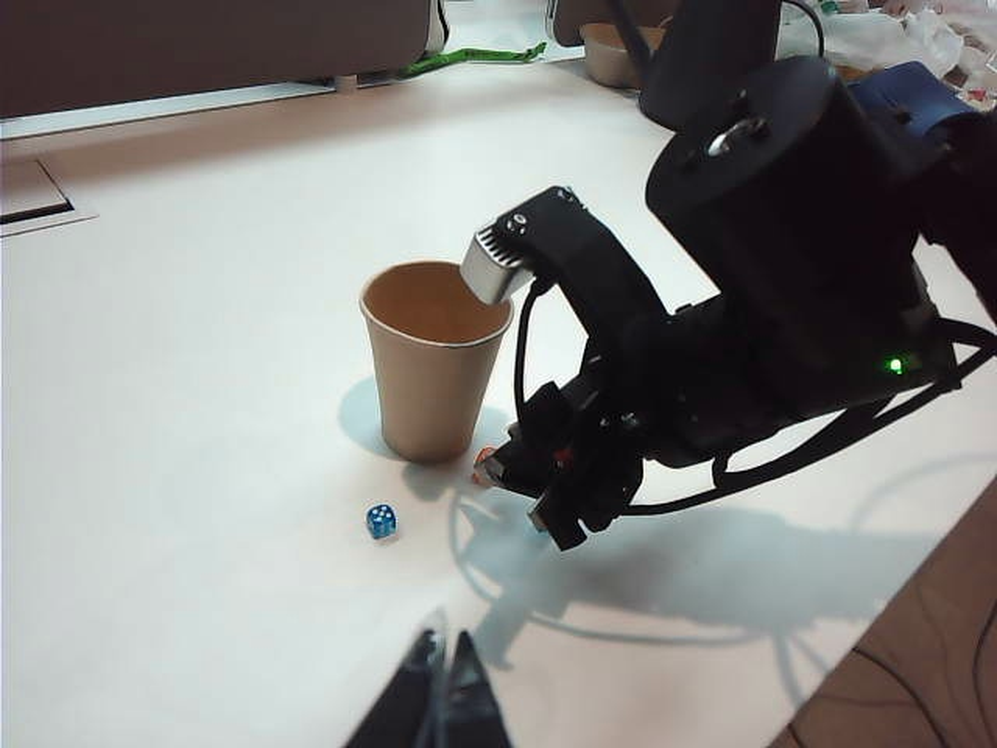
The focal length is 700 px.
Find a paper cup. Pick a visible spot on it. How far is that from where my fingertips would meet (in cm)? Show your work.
Where the fingertips would meet: pixel (442, 659), depth: about 9.5 cm
Paper cup: pixel (452, 366), depth: about 33.7 cm
Ahead = object depth - fingertip depth = 33.7 - 9.5 = 24.2 cm
Right of the fingertips: about -1.9 cm
Down from the fingertips: about -4.2 cm
Straight-line distance = sqrt(ahead^2 + right^2 + down^2) = sqrt(24.2^2 + (-1.9)^2 + (-4.2)^2) = 24.6 cm
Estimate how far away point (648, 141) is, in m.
0.793
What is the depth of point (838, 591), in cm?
36.7
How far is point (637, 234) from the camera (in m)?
0.626
